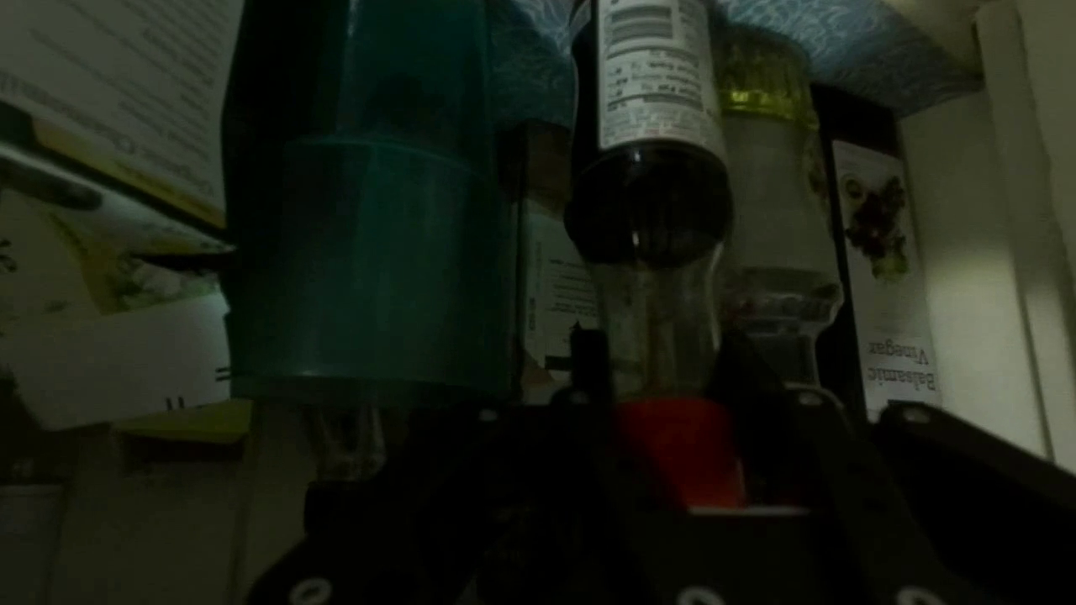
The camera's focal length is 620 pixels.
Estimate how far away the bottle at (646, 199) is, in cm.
17.5
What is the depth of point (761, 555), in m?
0.087
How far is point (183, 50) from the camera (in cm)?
13.4
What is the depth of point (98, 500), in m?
0.282
